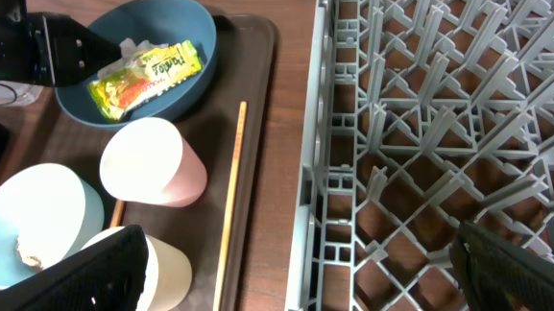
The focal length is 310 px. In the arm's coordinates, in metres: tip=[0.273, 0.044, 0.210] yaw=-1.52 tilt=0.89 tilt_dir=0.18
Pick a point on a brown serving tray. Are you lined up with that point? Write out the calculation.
Brown serving tray: pixel (67, 143)
Where the gripper would land if lowered straight down: (331, 276)
Offset right in the picture: about -0.327 m
Offset up in the picture: about 0.151 m
Picture right, in the arm's axes = (cos(yaw), sin(yaw)) = (cos(-1.52), sin(-1.52)) = (0.051, -0.999)
Picture up, in the arm's axes = (-sin(yaw), cos(yaw)) = (0.999, 0.051)
Move = offset right * picture right + offset up * picture up = -0.327 * (0.051, -0.999) + 0.151 * (0.999, 0.051) = (0.134, 0.334) m
Goal = tip + move = (0.273, 0.044) + (0.134, 0.334) = (0.407, 0.378) m
Length of the move = sqrt(0.134^2 + 0.334^2) = 0.360 m
Lined up (within 0.02 m)? 0.360 >= 0.02, so no
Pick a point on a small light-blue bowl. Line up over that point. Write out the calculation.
Small light-blue bowl: pixel (165, 18)
Where the gripper would land if lowered straight down: (331, 276)
Offset right in the picture: about -0.207 m
Offset up in the picture: about 0.316 m
Picture right, in the arm's axes = (cos(yaw), sin(yaw)) = (cos(-1.52), sin(-1.52)) = (0.051, -0.999)
Picture up, in the arm's axes = (-sin(yaw), cos(yaw)) = (0.999, 0.051)
Move = offset right * picture right + offset up * picture up = -0.207 * (0.051, -0.999) + 0.316 * (0.999, 0.051) = (0.305, 0.223) m
Goal = tip + move = (0.273, 0.044) + (0.305, 0.223) = (0.578, 0.267) m
Length of the move = sqrt(0.305^2 + 0.223^2) = 0.378 m
Lined up before the move (within 0.02 m)? 0.378 >= 0.02, so no
